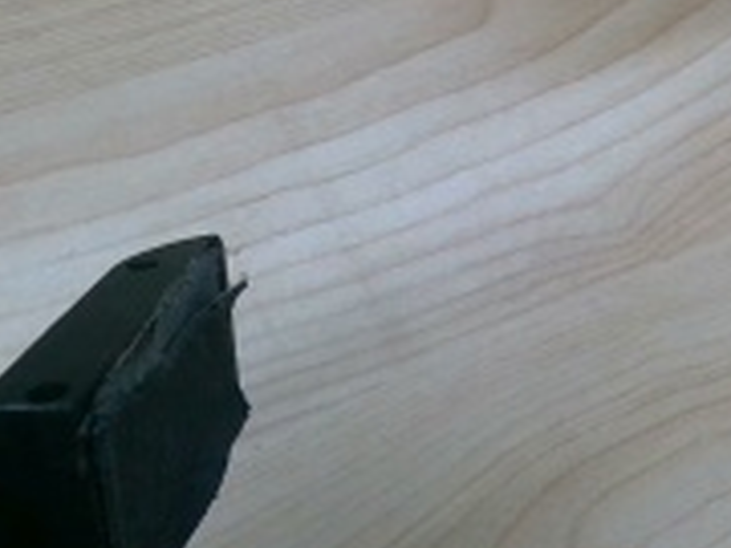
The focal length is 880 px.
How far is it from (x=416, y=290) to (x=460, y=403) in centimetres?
2.6

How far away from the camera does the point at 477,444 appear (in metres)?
0.166

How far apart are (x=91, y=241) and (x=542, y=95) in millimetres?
104

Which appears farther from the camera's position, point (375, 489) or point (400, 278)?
point (400, 278)

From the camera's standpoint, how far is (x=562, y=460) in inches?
6.51

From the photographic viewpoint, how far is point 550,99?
0.674ft

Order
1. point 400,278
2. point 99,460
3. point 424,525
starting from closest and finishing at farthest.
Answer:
point 99,460, point 424,525, point 400,278

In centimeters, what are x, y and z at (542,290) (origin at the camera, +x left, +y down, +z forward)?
(-3.7, 0.3, 18.2)

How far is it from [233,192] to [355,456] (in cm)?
6.2

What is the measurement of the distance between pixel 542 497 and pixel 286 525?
0.156 feet

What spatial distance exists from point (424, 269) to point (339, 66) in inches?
2.15

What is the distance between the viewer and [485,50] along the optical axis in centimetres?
21.1

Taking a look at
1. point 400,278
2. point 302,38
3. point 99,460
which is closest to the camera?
point 99,460

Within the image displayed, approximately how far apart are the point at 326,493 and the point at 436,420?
0.98 inches

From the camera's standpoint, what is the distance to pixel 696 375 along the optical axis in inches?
6.90

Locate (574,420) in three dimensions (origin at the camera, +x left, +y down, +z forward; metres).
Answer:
(-0.041, 0.029, 0.169)

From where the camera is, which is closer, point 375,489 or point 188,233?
point 375,489

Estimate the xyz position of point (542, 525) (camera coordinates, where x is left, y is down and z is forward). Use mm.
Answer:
(-33, 47, 160)

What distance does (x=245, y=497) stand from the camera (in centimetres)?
16.0

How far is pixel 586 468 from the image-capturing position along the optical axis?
16.5 cm

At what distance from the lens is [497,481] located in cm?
16.3

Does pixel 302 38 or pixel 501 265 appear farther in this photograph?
pixel 302 38

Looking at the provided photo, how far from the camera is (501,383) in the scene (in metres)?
0.172
